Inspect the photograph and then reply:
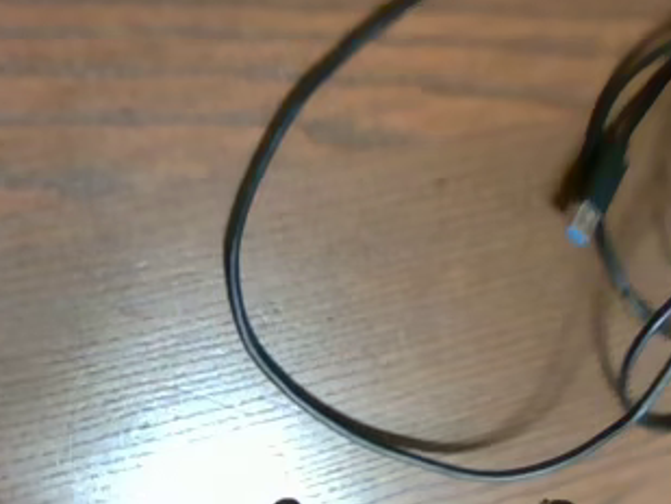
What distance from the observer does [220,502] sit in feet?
0.86

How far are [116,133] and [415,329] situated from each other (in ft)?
0.41

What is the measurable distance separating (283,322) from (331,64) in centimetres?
9.1

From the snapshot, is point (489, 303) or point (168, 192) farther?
point (489, 303)

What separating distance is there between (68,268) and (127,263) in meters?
0.02

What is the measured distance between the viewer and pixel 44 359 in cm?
23.6

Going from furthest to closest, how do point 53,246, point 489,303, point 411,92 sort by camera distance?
point 489,303
point 411,92
point 53,246

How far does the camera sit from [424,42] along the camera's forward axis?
0.25 metres

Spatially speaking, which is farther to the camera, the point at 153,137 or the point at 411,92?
the point at 411,92

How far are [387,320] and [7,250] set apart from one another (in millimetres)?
128

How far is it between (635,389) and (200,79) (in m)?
0.23

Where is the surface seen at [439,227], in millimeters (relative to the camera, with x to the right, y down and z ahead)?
(40, -9, 266)

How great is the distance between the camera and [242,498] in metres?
0.26

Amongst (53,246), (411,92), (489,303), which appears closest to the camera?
(53,246)

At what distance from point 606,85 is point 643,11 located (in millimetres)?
33

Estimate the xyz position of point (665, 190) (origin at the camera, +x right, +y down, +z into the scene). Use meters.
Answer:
(0.143, -0.027, 0.293)

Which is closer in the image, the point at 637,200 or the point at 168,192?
the point at 168,192

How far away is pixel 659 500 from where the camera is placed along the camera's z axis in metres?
0.33

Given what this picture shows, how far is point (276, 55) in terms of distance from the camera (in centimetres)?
23.9

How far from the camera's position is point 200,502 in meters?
0.26

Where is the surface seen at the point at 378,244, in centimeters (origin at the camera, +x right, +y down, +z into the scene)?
(1.7, -0.3, 26.1)

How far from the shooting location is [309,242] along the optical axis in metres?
0.25

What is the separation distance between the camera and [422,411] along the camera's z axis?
0.915 feet
